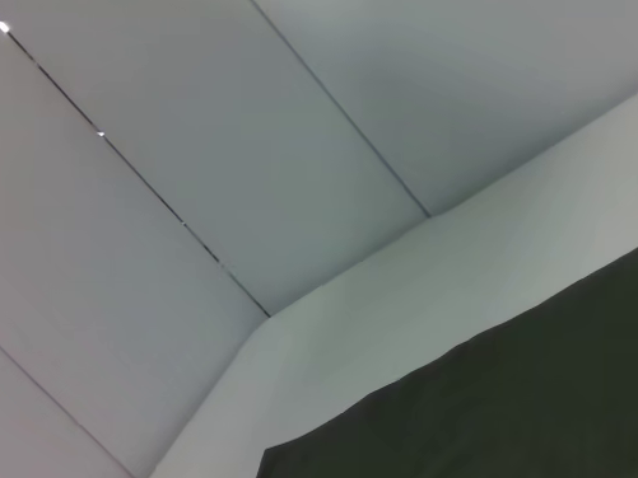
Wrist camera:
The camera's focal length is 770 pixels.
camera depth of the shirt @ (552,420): 0.490 metres
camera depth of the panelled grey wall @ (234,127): 1.172 metres
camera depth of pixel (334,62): 1.042 metres
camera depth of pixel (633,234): 0.623 metres
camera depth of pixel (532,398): 0.527 metres
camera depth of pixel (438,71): 0.987 metres
